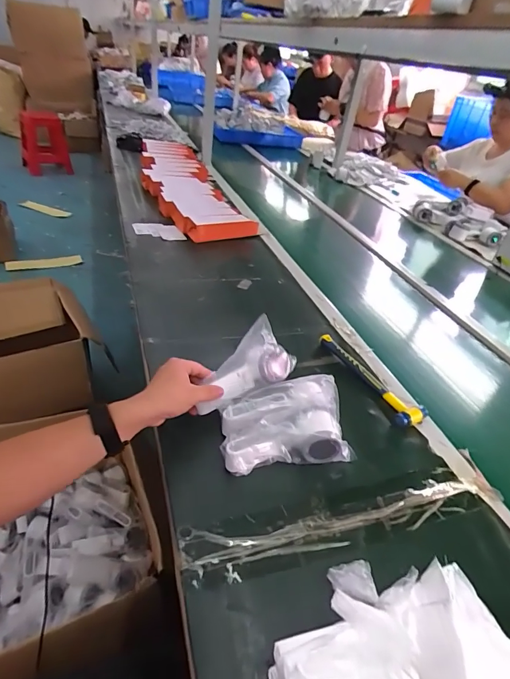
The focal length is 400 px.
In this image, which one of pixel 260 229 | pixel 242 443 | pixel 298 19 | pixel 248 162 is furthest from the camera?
pixel 248 162

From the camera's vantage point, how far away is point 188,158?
1.673 meters

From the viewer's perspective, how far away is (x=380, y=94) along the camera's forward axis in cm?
222.6

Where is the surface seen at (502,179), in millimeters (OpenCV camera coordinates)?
(1042, -674, 1689)

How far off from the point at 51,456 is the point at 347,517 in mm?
361

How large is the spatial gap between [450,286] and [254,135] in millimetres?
1385

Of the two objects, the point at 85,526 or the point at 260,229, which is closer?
the point at 85,526

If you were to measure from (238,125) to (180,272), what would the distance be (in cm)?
165.9

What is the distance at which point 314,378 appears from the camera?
60.5cm

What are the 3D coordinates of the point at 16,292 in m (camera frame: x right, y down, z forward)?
(-0.830, -0.162, 1.396)

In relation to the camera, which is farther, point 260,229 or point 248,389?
point 260,229

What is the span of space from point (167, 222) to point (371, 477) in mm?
955

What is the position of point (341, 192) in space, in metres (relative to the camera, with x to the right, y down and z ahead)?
(0.430, -0.735, 2.001)

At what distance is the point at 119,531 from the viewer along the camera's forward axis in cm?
95.9

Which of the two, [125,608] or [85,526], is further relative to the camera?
[85,526]

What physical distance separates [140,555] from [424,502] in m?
0.685

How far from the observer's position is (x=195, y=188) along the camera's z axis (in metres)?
1.387

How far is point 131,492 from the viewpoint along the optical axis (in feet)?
3.423

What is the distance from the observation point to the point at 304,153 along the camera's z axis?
7.920ft

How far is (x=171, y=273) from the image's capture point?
97.2cm

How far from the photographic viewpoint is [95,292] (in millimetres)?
2251

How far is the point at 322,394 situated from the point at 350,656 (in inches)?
12.18

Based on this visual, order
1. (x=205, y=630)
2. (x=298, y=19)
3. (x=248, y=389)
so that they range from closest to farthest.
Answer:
1. (x=205, y=630)
2. (x=248, y=389)
3. (x=298, y=19)
